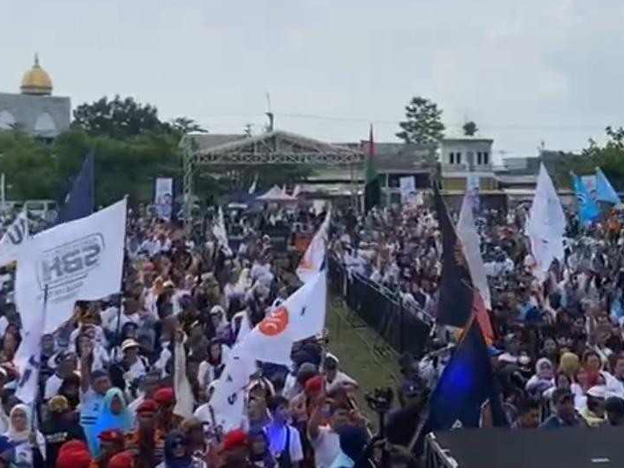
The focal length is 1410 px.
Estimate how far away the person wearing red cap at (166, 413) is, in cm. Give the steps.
Endpoints: (161, 386), (169, 432)
True size ≈ 30.2 cm
Size in the image = √((169 - 161)² + (432 - 386)²) = 47 px
Depth = focal length · true size / size in the image = 1410 · 30.2 / 47 = 906.0 cm
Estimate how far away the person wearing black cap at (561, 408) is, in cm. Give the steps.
Endpoints: (561, 387), (561, 427)
True size ≈ 28.1 cm
Size in the image = 427 - 387 = 40 px
Depth = focal length · true size / size in the image = 1410 · 28.1 / 40 = 990.5 cm
